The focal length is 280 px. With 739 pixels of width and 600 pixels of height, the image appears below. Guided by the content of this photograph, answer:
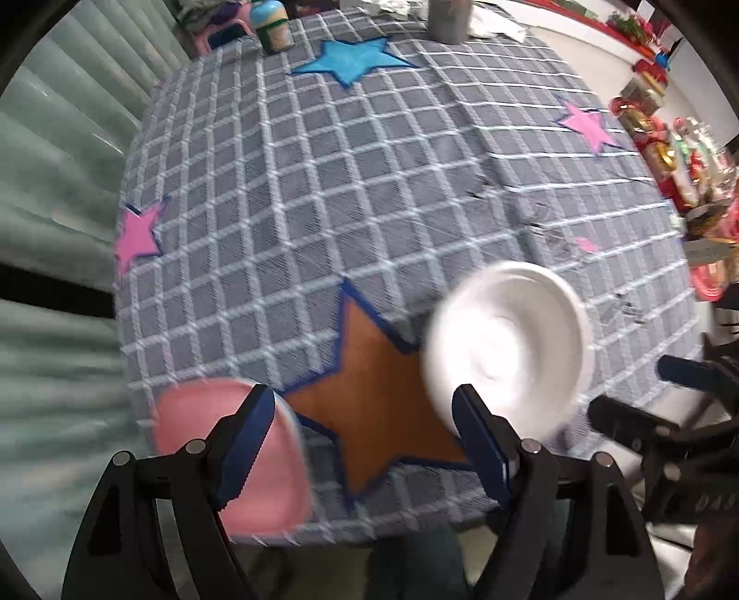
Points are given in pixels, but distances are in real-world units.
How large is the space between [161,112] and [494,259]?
0.530 metres

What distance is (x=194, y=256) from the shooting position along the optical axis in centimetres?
25.2

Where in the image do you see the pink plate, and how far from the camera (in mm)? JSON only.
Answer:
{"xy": [271, 475], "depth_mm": 194}

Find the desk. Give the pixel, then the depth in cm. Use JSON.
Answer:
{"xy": [324, 194], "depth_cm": 25.4}

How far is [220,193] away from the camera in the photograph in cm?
26.0

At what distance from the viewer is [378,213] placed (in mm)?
250

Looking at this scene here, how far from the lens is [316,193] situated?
0.836 ft

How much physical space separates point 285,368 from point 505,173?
28.7 centimetres

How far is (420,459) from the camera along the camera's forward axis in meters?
0.211

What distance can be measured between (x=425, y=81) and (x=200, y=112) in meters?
0.306

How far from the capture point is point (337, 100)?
260 millimetres

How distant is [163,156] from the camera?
0.270m

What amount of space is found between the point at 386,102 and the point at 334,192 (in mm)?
133

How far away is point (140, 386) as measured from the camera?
231 millimetres

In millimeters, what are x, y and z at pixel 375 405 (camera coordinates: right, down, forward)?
(8, 76, 221)

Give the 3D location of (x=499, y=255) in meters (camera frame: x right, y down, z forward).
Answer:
(0.124, -0.053, 0.241)
